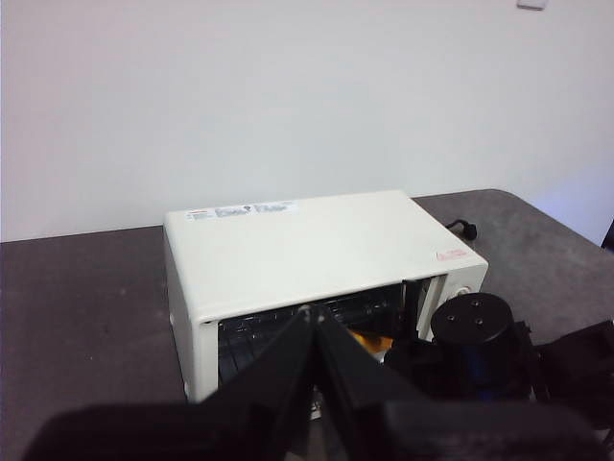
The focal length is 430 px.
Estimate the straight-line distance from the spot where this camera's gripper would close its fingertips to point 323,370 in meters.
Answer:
0.019

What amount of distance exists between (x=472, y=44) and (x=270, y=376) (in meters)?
1.003

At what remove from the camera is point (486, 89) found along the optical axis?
100.9cm

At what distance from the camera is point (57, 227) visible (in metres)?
0.805

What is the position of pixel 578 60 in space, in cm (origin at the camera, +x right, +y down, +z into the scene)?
(64.5, -41.7, 106.5)

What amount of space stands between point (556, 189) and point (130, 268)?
1199 millimetres

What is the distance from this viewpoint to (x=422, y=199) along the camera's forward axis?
1103mm

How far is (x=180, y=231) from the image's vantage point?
0.517m

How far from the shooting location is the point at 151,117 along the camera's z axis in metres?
0.767

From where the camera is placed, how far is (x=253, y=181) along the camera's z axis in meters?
0.910

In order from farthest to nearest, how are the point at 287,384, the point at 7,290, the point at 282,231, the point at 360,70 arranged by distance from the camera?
the point at 360,70 > the point at 7,290 > the point at 282,231 > the point at 287,384

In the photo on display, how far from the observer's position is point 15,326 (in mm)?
622

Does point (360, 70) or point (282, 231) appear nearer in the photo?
point (282, 231)

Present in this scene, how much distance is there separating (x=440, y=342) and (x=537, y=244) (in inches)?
30.56

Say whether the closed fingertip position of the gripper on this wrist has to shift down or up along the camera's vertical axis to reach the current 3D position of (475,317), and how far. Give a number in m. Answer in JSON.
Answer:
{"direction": "down", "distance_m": 0.034}

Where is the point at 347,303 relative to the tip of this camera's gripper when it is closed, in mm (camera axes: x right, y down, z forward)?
(41, 60, 421)

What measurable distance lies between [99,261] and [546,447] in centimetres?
81.7

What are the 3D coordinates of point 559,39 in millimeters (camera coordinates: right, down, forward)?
(567, -442, 1010)

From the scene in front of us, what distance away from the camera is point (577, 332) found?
32.8 centimetres

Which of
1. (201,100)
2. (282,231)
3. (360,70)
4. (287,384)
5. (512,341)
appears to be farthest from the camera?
(360,70)

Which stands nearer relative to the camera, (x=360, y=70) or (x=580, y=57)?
(x=360, y=70)

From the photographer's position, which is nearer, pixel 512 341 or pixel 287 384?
pixel 287 384

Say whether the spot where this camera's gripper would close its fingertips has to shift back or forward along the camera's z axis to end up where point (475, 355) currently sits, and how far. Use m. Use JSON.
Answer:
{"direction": "forward", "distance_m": 0.178}

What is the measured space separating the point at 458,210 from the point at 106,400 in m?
0.851

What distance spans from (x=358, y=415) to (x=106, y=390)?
0.578 m

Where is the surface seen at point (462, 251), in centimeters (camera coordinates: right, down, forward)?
(18.6, 2.5, 54.7)

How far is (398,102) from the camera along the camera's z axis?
3.077ft
